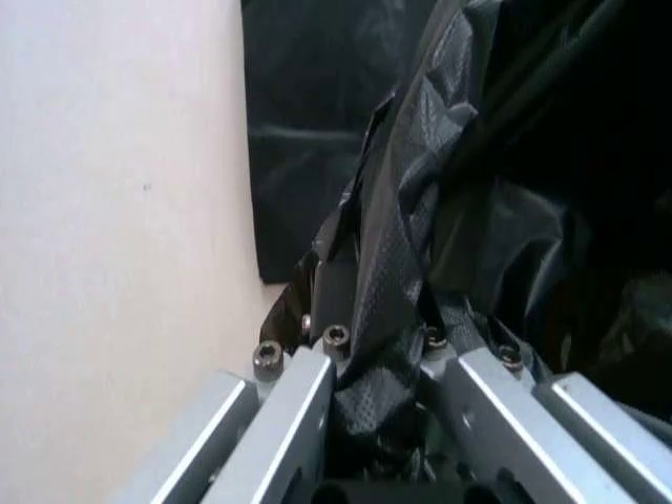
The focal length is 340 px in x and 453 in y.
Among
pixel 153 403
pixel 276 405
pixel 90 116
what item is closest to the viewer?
pixel 276 405

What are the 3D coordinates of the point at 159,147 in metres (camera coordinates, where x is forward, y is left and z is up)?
(0.347, 0.180, 0.083)

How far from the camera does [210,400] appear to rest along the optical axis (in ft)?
0.249

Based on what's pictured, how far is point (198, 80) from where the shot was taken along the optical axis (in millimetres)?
344

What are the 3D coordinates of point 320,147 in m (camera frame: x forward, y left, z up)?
(0.358, 0.015, 0.085)

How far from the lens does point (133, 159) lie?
1.127ft

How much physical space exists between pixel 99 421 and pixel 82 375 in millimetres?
44

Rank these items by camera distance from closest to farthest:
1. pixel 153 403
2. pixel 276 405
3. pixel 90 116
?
pixel 276 405 < pixel 90 116 < pixel 153 403

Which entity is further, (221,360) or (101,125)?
(221,360)

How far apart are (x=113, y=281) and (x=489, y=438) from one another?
1.285ft

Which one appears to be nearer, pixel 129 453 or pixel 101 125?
pixel 101 125

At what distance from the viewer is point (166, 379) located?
1.263 feet

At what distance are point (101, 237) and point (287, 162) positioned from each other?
20.1 centimetres

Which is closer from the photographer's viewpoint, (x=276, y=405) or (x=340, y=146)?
(x=276, y=405)

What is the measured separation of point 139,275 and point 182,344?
2.89 inches

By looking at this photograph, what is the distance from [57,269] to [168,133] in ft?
0.508

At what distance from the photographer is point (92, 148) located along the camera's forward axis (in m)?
0.334

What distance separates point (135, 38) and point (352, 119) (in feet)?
0.724

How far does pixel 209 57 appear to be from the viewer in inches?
13.51

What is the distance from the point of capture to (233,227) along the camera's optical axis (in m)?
0.375

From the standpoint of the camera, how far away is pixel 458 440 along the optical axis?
0.084 m

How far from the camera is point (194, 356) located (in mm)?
388

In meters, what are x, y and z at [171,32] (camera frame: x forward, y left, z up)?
(0.333, 0.161, 0.165)
